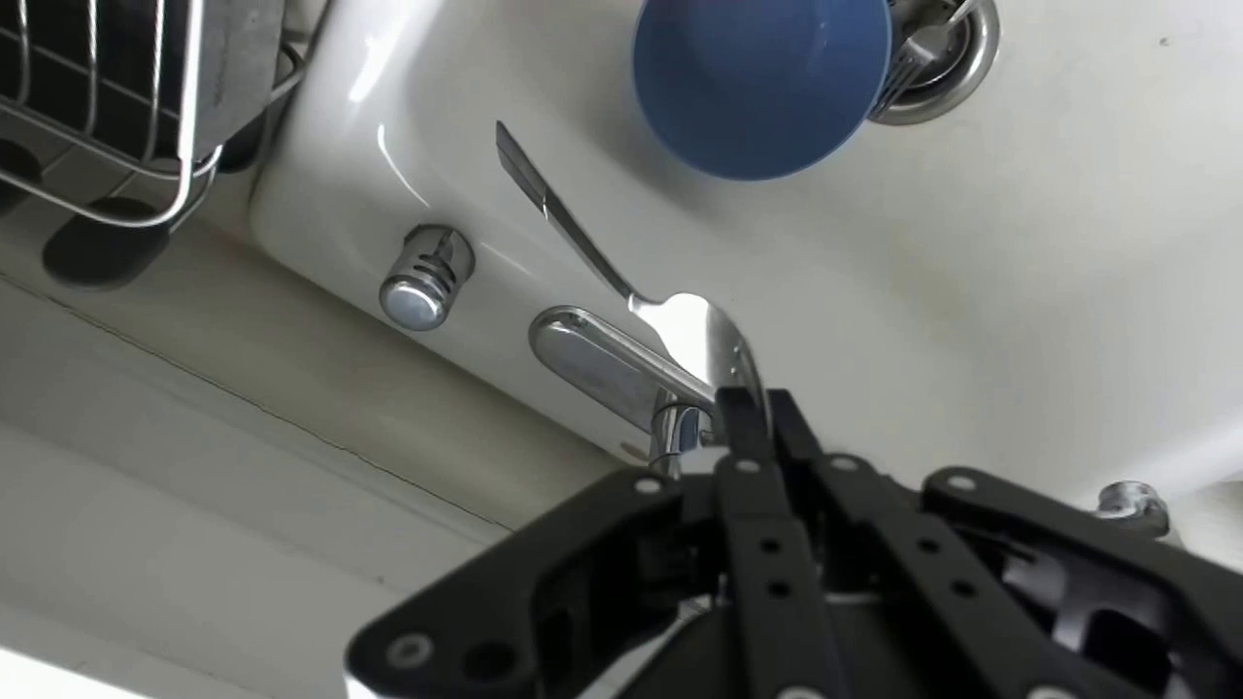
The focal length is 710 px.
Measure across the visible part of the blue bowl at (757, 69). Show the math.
True span: about 16.5 cm
Edge pixels: (636, 90), (879, 90)
Span in pixels = 879 - 636 = 243 px
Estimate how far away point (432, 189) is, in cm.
43.0
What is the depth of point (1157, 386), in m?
0.663
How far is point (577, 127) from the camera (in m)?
0.540
